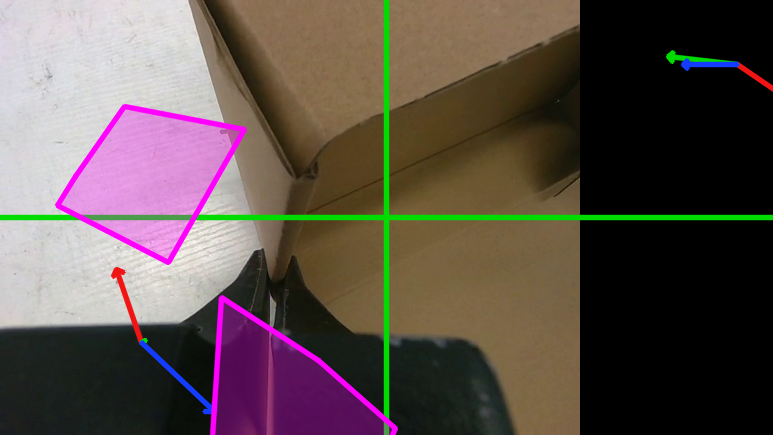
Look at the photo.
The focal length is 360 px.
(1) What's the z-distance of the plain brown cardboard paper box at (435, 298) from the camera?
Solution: 241 mm
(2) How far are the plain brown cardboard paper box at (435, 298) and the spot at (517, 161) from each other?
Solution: 120 mm
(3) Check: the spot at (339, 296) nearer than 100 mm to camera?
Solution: no
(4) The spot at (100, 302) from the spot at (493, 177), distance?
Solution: 284 mm
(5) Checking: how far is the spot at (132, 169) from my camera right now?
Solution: 236 mm
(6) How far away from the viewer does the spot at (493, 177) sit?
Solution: 258 mm
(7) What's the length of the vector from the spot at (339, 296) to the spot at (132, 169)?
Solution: 161 mm
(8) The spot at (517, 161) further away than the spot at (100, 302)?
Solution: yes
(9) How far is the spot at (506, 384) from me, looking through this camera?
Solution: 239 mm
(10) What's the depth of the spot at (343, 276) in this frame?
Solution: 236 mm
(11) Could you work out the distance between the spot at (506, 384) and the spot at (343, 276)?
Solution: 134 mm
